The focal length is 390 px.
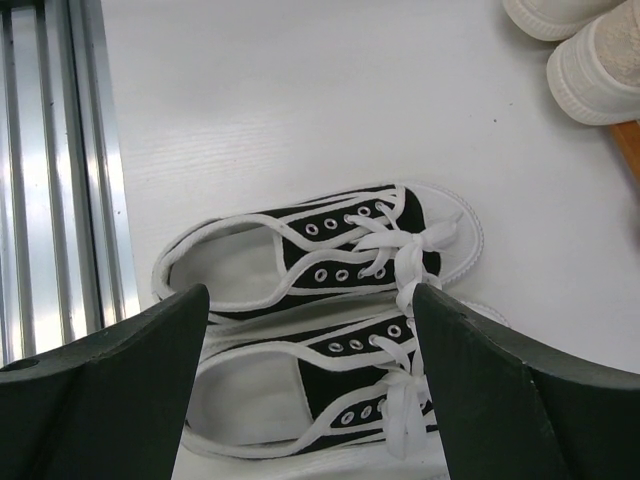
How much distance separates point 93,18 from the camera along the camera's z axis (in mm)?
367

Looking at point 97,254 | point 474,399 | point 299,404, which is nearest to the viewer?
point 474,399

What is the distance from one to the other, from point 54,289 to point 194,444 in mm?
187

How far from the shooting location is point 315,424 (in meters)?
0.218

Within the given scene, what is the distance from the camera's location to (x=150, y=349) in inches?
3.82

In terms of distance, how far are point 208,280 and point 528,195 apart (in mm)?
279

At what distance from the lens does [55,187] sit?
328 mm

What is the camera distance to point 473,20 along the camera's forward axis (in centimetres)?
38.0

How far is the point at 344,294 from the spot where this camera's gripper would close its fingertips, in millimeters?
104

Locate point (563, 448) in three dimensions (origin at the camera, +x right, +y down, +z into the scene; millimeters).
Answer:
(39, 33, 62)

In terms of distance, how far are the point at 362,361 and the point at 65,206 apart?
0.909 ft

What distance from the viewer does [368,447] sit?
11.44 inches

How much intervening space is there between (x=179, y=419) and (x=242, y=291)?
17.5 cm

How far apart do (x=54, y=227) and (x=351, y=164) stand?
254 mm

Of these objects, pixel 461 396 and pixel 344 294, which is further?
pixel 344 294

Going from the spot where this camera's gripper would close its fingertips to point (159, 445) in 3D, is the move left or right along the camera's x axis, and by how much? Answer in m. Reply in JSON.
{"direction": "left", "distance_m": 0.039}

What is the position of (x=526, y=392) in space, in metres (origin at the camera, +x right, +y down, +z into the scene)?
(0.038, 0.027, 0.071)

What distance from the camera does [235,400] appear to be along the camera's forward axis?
267 millimetres

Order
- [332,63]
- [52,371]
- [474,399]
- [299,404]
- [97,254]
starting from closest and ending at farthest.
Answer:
[52,371] → [474,399] → [299,404] → [97,254] → [332,63]

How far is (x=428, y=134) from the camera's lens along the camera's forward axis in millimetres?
351

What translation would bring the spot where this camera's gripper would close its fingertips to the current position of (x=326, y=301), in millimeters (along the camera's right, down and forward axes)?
(8, 17, 103)

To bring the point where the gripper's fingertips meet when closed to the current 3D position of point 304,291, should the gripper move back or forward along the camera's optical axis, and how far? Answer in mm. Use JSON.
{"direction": "forward", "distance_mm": 85}

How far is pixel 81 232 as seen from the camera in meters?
0.322

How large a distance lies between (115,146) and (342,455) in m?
0.316

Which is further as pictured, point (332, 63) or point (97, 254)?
point (332, 63)

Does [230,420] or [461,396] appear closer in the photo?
[461,396]

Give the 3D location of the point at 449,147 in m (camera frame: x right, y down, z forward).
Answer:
(0.116, -0.085, 0.348)
